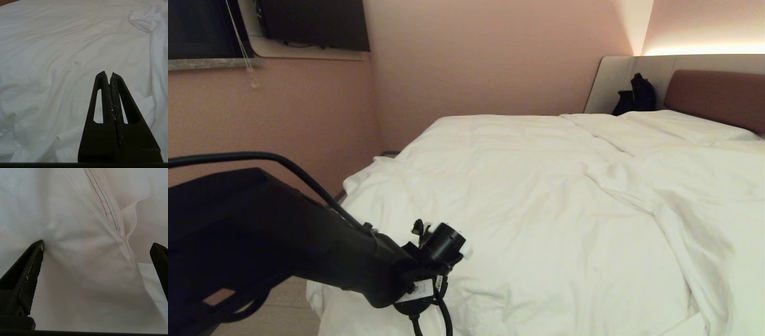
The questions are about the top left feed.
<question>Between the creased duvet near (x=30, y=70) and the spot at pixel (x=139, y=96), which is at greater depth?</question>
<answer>The creased duvet near (x=30, y=70) is the farther one.</answer>
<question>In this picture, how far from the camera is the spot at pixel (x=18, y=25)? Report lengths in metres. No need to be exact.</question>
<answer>The depth is 0.67 metres.</answer>
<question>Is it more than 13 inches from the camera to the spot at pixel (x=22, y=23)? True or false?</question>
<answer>true</answer>
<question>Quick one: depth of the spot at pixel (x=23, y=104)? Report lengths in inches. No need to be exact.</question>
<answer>Around 16 inches.</answer>
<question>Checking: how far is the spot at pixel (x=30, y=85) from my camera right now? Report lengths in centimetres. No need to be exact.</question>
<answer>Its depth is about 40 centimetres.</answer>
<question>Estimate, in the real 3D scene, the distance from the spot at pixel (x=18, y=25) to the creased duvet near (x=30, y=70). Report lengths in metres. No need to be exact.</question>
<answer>Around 0.36 metres, point to point.</answer>
